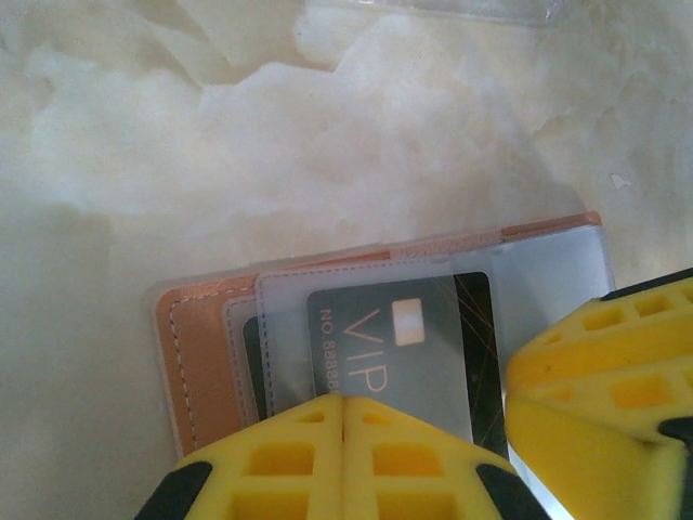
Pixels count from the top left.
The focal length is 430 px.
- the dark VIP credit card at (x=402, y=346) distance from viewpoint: 0.105 metres.
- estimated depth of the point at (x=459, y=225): 0.127 metres.
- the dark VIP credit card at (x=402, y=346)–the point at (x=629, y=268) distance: 0.129 metres.
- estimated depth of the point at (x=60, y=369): 0.076 metres.
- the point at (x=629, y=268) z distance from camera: 0.176 metres.
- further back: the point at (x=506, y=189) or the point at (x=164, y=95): The point at (x=506, y=189).
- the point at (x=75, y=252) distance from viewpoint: 0.078 metres.
